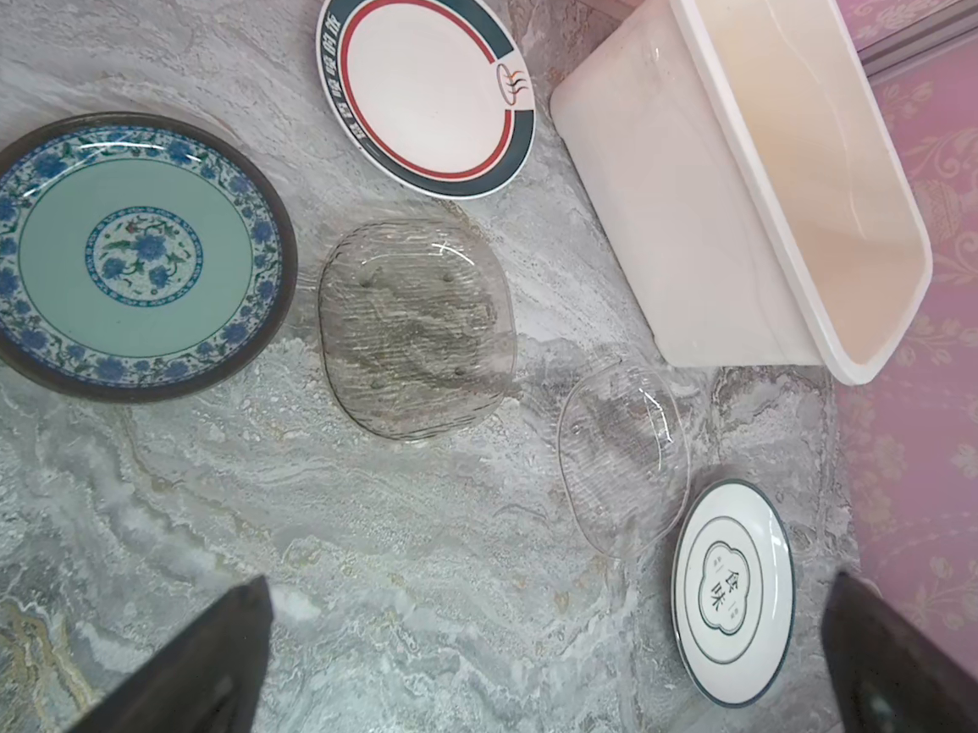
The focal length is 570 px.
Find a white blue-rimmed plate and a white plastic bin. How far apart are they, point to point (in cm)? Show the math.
White blue-rimmed plate: at (420, 63), depth ≈ 45.5 cm
White plastic bin: at (719, 126), depth ≈ 39.7 cm
Offset across the image ≈ 22.9 cm
Depth offset = 45.5 - 39.7 = 5.8 cm
Distance = √(offset across the image² + depth offset²) = √(22.9² + 5.8²) = 23.6 cm
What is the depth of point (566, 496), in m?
0.460
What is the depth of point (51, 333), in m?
0.289
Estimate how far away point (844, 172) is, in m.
0.559
